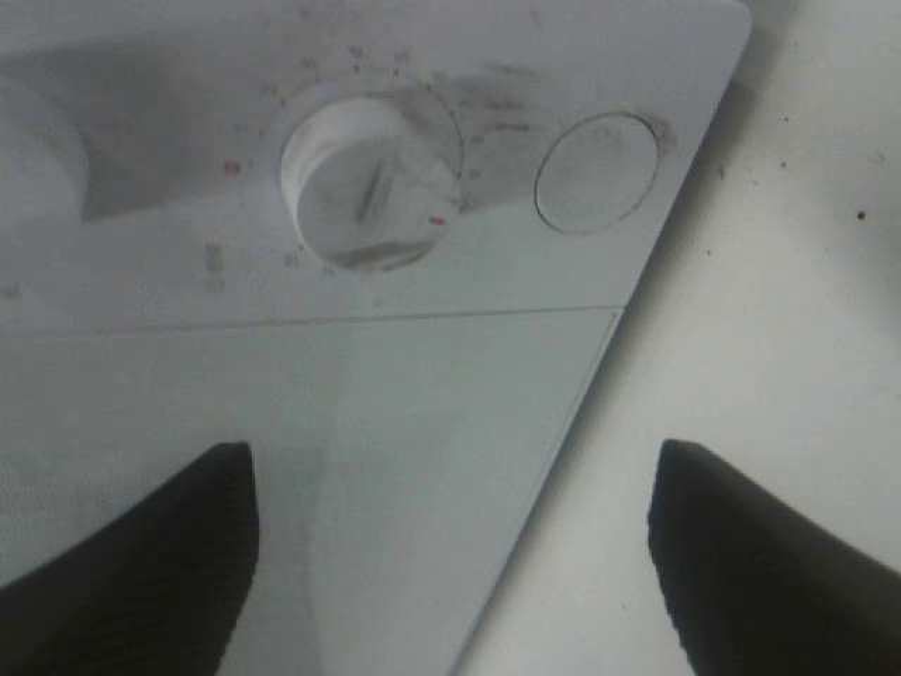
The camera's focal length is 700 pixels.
Input: Side offset from my fingertips to the round button at (596, 175)?
Output: Just about 0.040 meters to the right.
Input: how much further does the gripper need to advance to be level with the round button at (596, 175)
Output: Roughly 0.083 meters.
Input: vertical offset, wrist-cam image, gripper line to the round button at (596, 175)
Output: That's 0.040 meters up, gripper frame.
